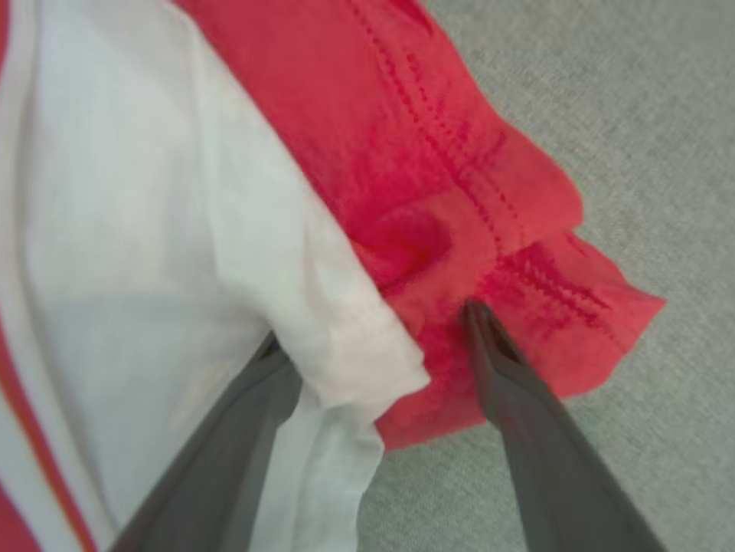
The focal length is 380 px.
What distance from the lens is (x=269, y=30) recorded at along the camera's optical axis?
83mm

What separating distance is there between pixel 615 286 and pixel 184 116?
4.52 inches

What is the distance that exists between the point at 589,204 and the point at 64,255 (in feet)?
0.431

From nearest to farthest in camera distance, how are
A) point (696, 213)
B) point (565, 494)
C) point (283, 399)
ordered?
point (565, 494), point (283, 399), point (696, 213)

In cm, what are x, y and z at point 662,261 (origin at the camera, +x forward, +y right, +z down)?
(10.7, 8.7, -0.4)

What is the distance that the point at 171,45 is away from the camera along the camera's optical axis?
0.081 metres

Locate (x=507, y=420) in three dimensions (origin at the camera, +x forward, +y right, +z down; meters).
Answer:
(0.074, 0.028, 0.029)

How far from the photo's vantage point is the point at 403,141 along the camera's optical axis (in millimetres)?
88

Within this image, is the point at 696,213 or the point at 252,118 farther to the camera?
the point at 696,213

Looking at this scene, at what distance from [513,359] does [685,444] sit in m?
0.091

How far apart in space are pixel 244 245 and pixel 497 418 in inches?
2.63

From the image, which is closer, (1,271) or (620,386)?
(1,271)

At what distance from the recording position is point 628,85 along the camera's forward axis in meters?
0.098

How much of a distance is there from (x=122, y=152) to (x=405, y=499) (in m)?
0.113

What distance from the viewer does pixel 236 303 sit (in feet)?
0.296

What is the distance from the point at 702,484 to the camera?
124mm

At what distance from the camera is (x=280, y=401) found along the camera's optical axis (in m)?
0.079

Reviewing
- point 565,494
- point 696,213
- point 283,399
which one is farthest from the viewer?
point 696,213

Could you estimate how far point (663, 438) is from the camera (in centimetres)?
11.7

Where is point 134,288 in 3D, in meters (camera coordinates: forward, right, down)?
(0.088, -0.054, 0.003)

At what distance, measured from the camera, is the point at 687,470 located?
0.122 metres

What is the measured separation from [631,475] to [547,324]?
0.066 meters

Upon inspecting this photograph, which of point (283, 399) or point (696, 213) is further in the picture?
point (696, 213)
